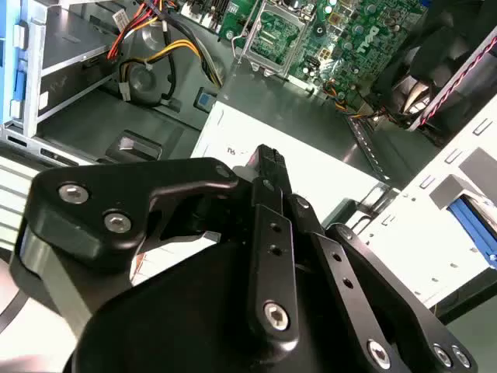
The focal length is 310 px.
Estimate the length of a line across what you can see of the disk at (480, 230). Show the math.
Physical span ≈ 2.0 cm
Edges: (471, 238), (487, 225)
Span in pixels = √((487 − 471)² + (238 − 225)²) = 21 px
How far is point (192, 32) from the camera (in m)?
0.302
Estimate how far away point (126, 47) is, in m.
0.314
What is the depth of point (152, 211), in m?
0.089
